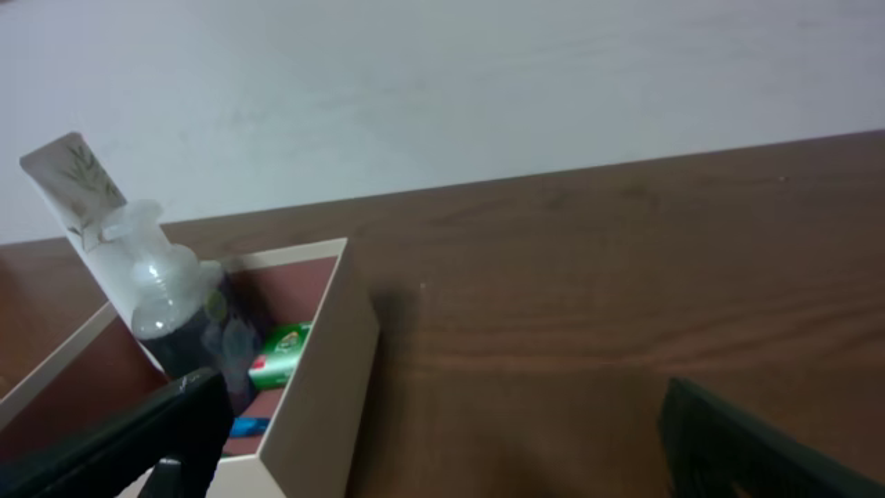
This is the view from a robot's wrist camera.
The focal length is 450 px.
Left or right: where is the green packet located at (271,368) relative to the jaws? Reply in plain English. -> For the green packet located at (271,368), it's left.
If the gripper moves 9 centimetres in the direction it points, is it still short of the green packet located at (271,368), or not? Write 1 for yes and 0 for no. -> 1
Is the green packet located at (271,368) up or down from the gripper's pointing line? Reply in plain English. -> The gripper should go down.
